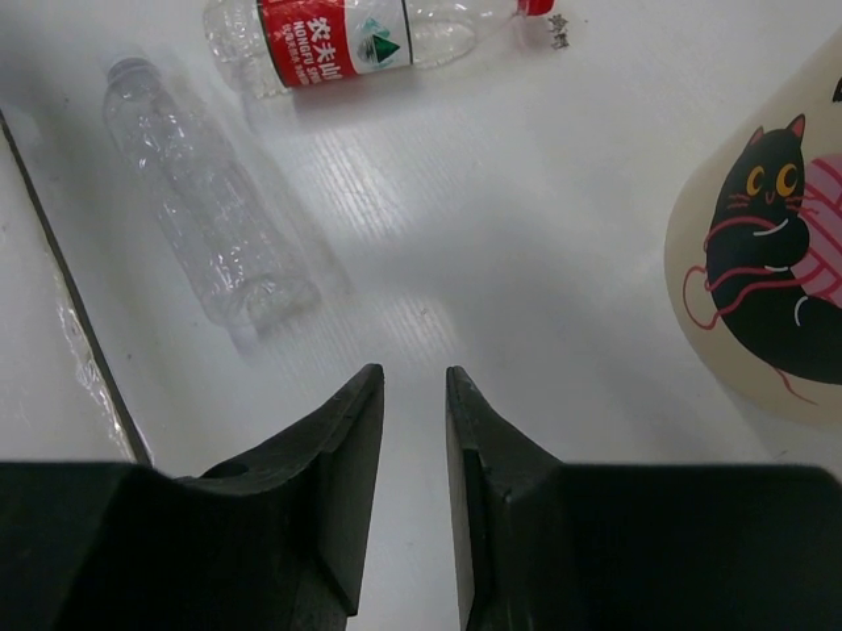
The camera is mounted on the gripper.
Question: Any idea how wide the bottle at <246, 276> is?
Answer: roughly 66 millimetres

